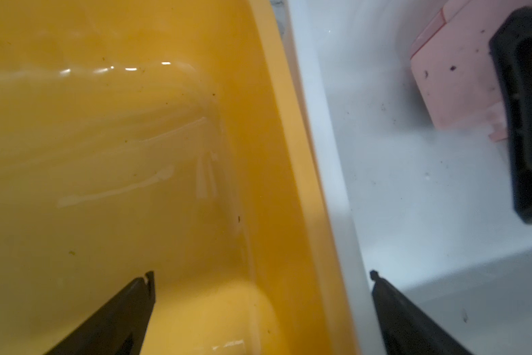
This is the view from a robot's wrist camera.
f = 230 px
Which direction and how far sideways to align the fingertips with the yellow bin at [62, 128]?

0.103 m to the left

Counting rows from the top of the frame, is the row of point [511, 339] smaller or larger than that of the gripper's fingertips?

larger

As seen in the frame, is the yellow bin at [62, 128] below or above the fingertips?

above

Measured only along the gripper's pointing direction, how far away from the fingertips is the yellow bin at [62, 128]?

0.053 m

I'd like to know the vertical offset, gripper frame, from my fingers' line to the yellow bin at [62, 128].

0.047 m up

